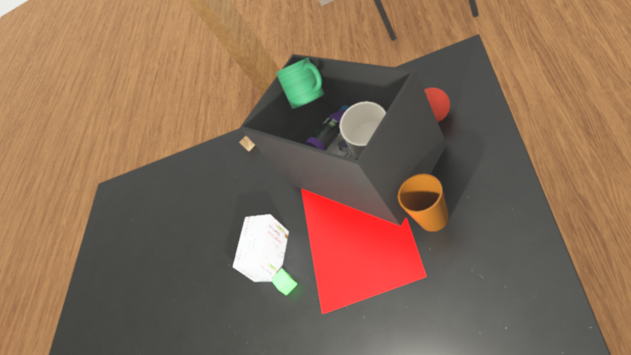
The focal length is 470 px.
Query: Is the spot at pixel column 353, row 20 or the cube at column 284, row 282 the nearer one?
a. the cube at column 284, row 282
b. the spot at pixel column 353, row 20
Result: a
Query: Depth ordering question: the bottle at column 327, row 131 in front of the spot at pixel column 456, row 257 relative to the camera?
a. No
b. Yes
Result: a
Query: Please tell me the depth of the cup at column 422, row 199 as seen from the camera.
a. 169.2 cm
b. 88.8 cm
Result: b
Query: Tell me how much more distant the spot at pixel column 331, row 106 is than the spot at pixel column 400, row 244.
a. 12.4 cm
b. 33.2 cm
c. 54.4 cm
d. 20.3 cm
Result: d
Query: Is the spot at pixel column 576, row 54 or is the spot at pixel column 440, row 209 the farther one from the camera?
a. the spot at pixel column 440, row 209
b. the spot at pixel column 576, row 54
Result: b
Query: please estimate depth for the box at column 260, row 248
a. 179.1 cm
b. 93.7 cm
Result: b
Query: Estimate the distance between the camera and the spot at pixel column 342, row 71.
a. 46.8 cm
b. 93.4 cm
Result: b
Query: Between the spot at pixel column 353, row 20 and the cube at column 284, row 282, how far is it?
a. 53.7 cm
b. 189.4 cm
c. 81.7 cm
d. 124.4 cm
Result: b
